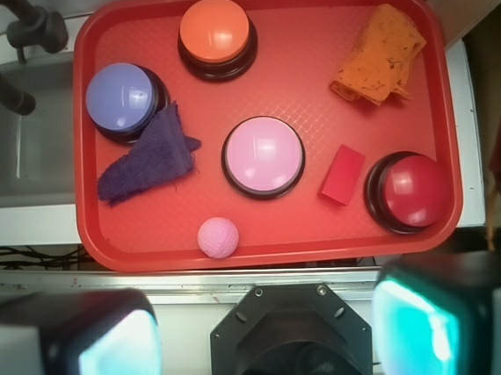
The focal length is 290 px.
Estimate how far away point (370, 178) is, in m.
0.306
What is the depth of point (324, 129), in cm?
31.6
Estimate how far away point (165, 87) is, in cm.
30.9
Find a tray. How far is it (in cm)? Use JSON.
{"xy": [309, 29], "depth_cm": 32.3}
